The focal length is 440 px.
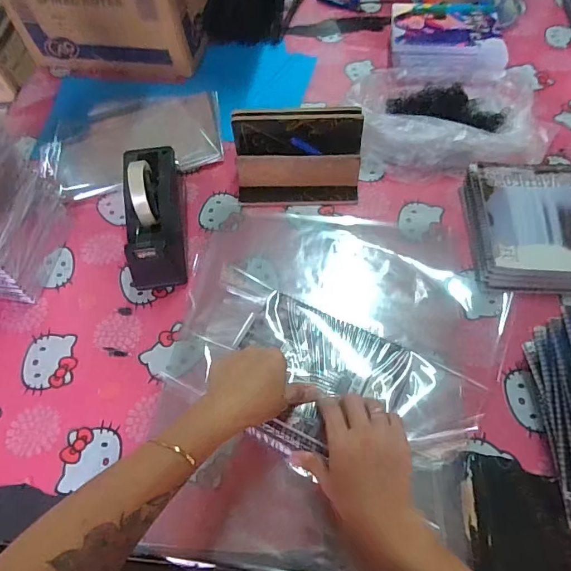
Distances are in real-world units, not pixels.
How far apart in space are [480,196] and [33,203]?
2.143ft

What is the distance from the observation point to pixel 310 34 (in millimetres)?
984

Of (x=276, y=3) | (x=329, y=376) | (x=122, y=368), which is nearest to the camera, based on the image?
(x=329, y=376)

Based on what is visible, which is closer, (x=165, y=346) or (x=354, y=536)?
(x=354, y=536)

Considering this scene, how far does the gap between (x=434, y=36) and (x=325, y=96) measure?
0.760 ft

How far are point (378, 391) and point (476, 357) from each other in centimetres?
16.5

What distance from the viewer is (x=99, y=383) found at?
587mm

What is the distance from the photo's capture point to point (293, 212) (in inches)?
28.43

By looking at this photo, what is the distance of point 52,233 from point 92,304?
0.140 metres

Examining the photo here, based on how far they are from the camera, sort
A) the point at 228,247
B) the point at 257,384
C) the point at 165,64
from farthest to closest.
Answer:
the point at 165,64 → the point at 228,247 → the point at 257,384

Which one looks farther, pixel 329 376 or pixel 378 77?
pixel 378 77

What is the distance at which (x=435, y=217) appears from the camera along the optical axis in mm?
705

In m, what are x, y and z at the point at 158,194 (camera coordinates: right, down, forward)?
(-0.184, -0.132, 0.645)

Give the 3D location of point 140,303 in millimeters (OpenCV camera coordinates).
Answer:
(-213, 26, 651)

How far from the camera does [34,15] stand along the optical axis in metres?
0.859

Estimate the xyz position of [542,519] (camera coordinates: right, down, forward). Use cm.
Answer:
(28.1, 25.6, 48.6)

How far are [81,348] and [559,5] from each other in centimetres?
126.6

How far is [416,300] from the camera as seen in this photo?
63.0 cm

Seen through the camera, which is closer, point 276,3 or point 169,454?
point 169,454

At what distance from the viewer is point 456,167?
0.743 m

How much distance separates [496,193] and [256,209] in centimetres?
37.1

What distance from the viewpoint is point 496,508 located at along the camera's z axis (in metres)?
0.496

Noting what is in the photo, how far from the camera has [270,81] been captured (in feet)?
3.004
